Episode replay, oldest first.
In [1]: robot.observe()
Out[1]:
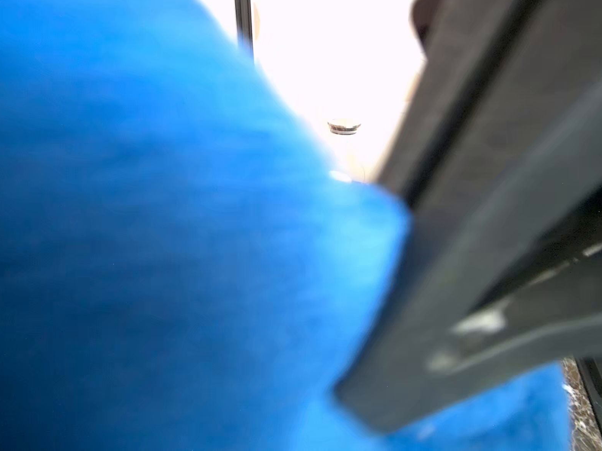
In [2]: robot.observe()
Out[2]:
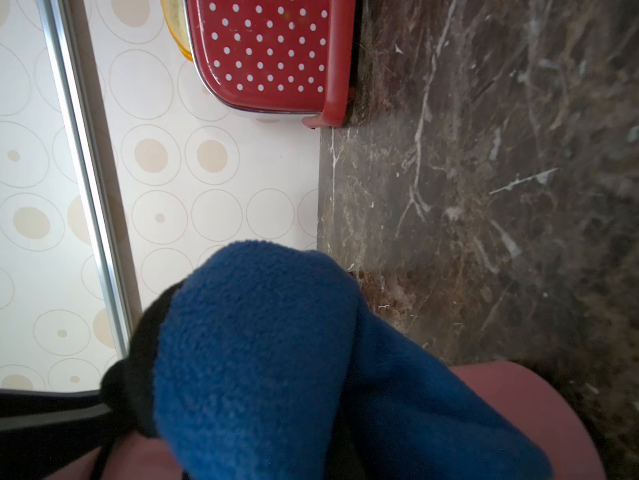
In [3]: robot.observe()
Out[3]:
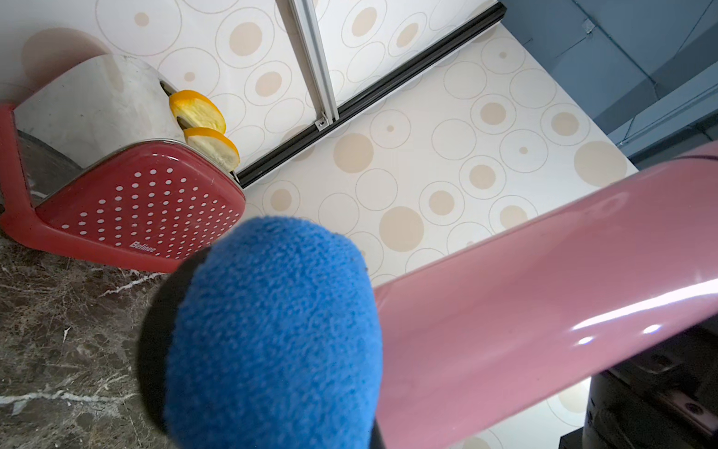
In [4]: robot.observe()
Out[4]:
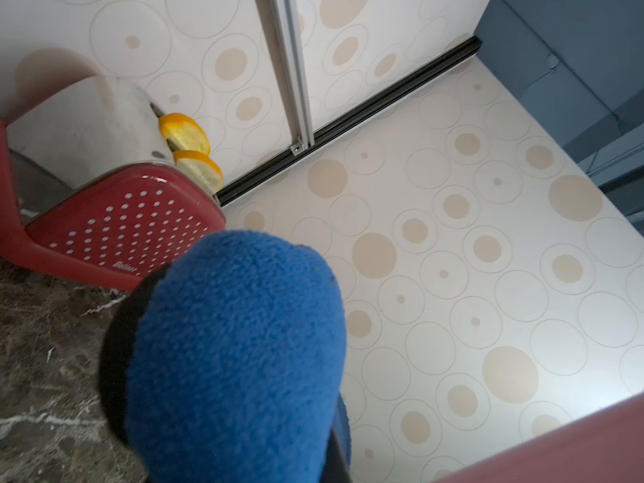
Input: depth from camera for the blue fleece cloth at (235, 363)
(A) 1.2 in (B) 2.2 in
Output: B
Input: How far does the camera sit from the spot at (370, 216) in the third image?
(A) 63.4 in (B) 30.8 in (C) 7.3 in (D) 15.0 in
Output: B
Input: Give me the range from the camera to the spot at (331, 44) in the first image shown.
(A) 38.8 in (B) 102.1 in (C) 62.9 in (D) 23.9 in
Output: D
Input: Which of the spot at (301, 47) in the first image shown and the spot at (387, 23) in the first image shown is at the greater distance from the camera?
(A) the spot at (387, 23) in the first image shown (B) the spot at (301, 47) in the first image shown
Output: B
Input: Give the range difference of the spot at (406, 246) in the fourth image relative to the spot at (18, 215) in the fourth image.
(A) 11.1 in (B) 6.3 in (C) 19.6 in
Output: C
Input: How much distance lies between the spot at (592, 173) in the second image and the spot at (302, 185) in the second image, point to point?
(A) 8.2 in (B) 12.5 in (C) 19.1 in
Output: C
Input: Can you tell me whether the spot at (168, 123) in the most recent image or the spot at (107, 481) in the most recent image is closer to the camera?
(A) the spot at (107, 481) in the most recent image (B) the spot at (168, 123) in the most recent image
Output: A
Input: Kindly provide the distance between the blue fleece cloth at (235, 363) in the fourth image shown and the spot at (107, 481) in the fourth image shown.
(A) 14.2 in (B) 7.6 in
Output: A
